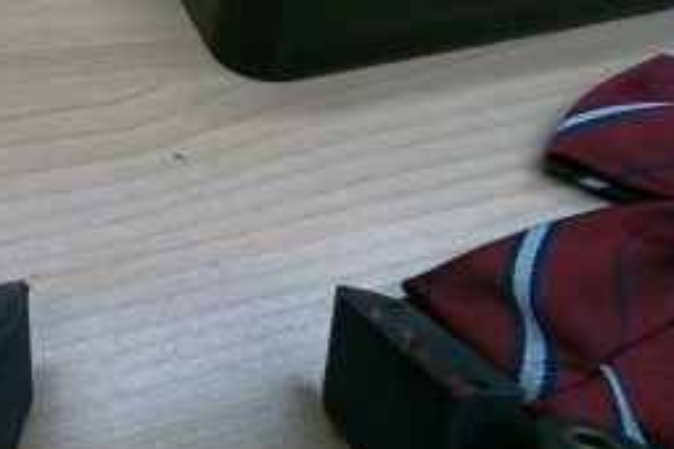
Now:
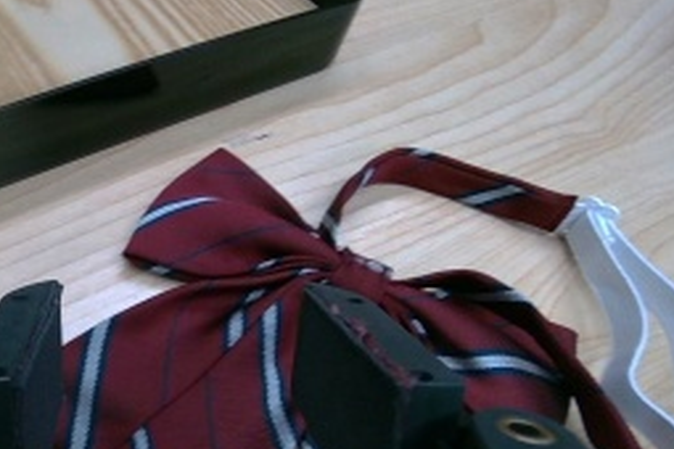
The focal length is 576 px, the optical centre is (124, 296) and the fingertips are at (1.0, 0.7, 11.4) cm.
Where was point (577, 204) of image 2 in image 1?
out of view
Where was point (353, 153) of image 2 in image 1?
out of view
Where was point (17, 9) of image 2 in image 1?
out of view
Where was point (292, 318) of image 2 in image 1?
out of view
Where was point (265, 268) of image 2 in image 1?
out of view
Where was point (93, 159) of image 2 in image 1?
[481, 52]
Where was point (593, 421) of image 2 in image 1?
out of view
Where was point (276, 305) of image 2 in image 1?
out of view
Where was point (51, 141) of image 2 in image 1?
[431, 26]
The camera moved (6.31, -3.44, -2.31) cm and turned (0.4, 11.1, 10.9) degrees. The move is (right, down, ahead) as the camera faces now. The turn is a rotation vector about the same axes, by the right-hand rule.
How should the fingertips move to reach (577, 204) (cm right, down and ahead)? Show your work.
Match in image 1: out of view, so can't triangulate
Depth ≈ 18.4 cm
Right of the camera = (x - centre x) · depth / focal length = (577 - 124) · 18.4 / 576 = 14.5 cm
Down from the camera = (y - centre y) · depth / focal length = (204 - 296) · 18.4 / 576 = -2.9 cm
Offset = (right, down, depth) - fingertips = (14.5, -2.9, 18.4) - (1.0, 0.7, 11.4) = (13.5, -3.6, 7.0) cm
Would the fingertips close on that exact spot? no
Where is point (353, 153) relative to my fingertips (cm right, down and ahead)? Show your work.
Match in image 1: out of view, so can't triangulate
Depth ≈ 20.8 cm
Right of the camera = (x - centre x) · depth / focal length = (353 - 124) · 20.8 / 576 = 8.3 cm
Down from the camera = (y - centre y) · depth / focal length = (153 - 296) · 20.8 / 576 = -5.2 cm
Offset = (right, down, depth) - fingertips = (8.3, -5.2, 20.8) - (1.0, 0.7, 11.4) = (7.3, -5.9, 9.4) cm
Would the fingertips close on that exact spot? no
